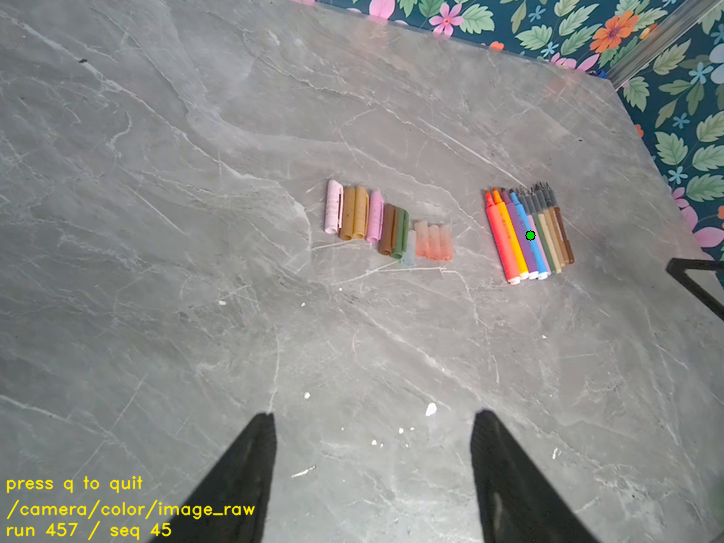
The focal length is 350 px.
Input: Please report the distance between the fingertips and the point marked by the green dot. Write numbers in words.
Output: forty-three centimetres
